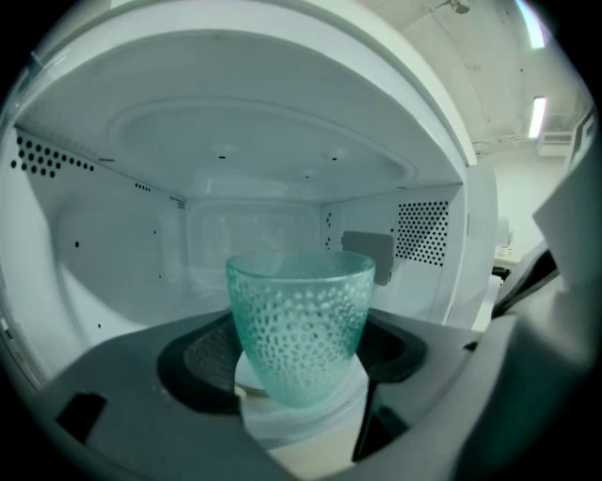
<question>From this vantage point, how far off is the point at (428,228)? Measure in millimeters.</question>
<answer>About 118 millimeters.</answer>
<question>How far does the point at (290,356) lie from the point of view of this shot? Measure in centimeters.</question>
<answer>About 5.0 centimeters.</answer>
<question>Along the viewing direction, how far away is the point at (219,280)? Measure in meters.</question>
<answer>About 0.252 meters.</answer>
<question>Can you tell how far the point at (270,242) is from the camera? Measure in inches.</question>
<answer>About 11.0 inches.</answer>
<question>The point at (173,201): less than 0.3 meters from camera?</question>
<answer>Yes.</answer>
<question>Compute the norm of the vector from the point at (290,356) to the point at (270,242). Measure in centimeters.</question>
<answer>About 24.2 centimeters.</answer>
